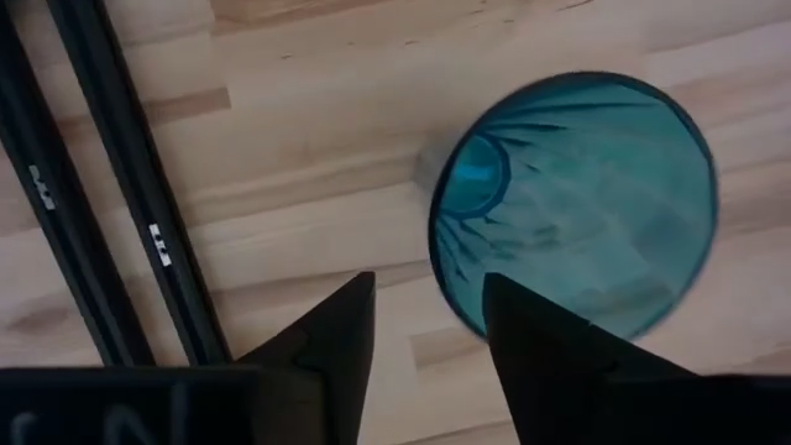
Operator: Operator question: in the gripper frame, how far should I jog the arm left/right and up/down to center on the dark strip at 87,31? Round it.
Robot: 0.19 metres left / 0.08 metres up
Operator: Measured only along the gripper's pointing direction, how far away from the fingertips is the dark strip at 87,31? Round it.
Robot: 0.15 metres
